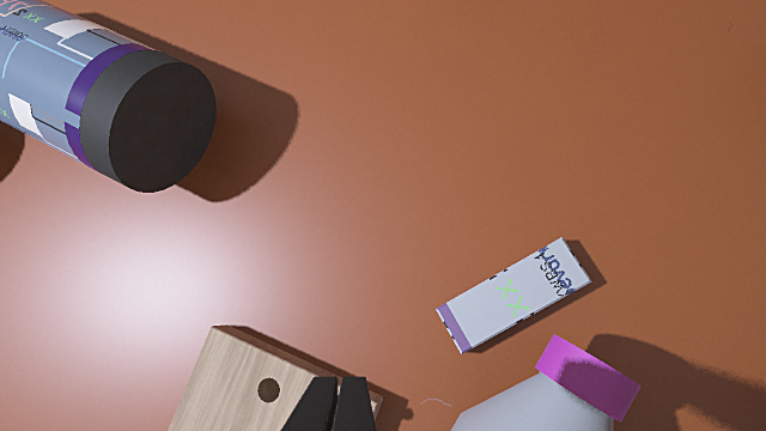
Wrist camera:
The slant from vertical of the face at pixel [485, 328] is 90 degrees.
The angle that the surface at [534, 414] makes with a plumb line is 45 degrees.
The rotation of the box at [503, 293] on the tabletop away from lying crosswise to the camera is 29 degrees.
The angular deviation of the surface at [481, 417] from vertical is 19 degrees.
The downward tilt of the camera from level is 75 degrees.
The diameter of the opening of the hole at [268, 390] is 1.0 cm.
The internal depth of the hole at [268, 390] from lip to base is 0.9 cm.
